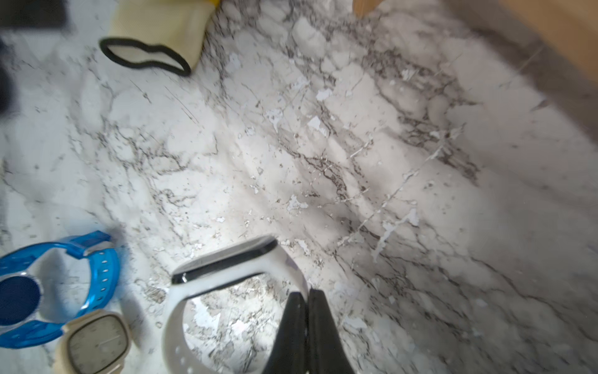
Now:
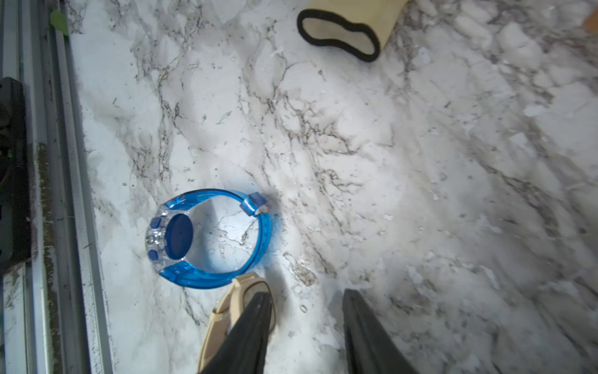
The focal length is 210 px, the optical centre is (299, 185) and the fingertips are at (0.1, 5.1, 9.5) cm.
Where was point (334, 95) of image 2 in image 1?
[161, 116]
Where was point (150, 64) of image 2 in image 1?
out of view
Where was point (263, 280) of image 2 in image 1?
[110, 314]
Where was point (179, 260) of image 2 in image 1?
[21, 323]
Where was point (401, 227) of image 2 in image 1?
[231, 225]
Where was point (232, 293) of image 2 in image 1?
[59, 342]
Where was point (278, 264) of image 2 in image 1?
[131, 292]
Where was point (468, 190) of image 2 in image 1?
[280, 177]
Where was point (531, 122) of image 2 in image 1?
[322, 106]
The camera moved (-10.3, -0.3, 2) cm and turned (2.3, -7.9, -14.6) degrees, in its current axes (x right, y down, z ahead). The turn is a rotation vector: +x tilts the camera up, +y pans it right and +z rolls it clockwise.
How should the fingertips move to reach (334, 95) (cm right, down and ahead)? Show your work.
Same point in image 1: (161, 116)
Lens distortion: small
With the camera's turn undone = (161, 116) rotated by (-2.3, 7.9, 14.6) degrees = (219, 103)
Disparity in x = 219 - 334 = -115 px
Pixels from centre = 219 - 299 = -80 px
Depth = (focal length * move right - pixels from centre * move ahead) / disparity = (210 * (-10.3) - (-80) * 2) / (-115) = (-2163 - (-160)) / (-115) = -2003 / (-115) = 17.4 cm
Right of the camera: about 2.9 cm
Down from the camera: about -6.9 cm
Offset = (right, down, depth) - fingertips = (2.9, -6.9, 17.4) - (0.1, 5.1, 9.5) = (2.8, -12.0, 7.9) cm
Between the fingers? no
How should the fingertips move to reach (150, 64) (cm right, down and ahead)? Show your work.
Same point in image 1: out of view, so can't triangulate
Depth by eye: about 21.5 cm
Right of the camera: about -15.4 cm
Down from the camera: about -11.6 cm
Offset = (right, down, depth) - fingertips = (-15.4, -11.6, 21.5) - (0.1, 5.1, 9.5) = (-15.5, -16.7, 12.0) cm
Between the fingers? no
